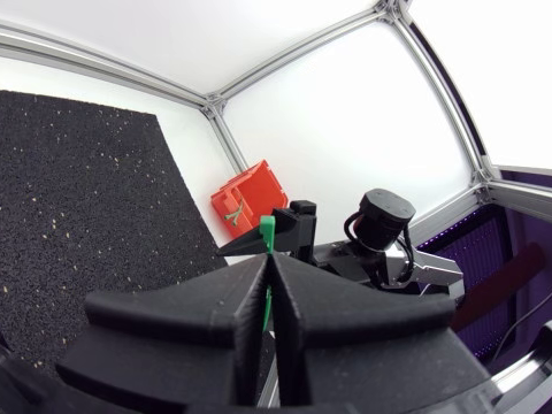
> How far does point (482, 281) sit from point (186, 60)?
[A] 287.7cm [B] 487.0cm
A
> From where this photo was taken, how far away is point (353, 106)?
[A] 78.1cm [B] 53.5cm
A
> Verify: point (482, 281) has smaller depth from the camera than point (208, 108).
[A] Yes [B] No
B
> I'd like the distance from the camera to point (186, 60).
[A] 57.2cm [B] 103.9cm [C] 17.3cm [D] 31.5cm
A
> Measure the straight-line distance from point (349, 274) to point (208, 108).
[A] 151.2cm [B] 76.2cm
B
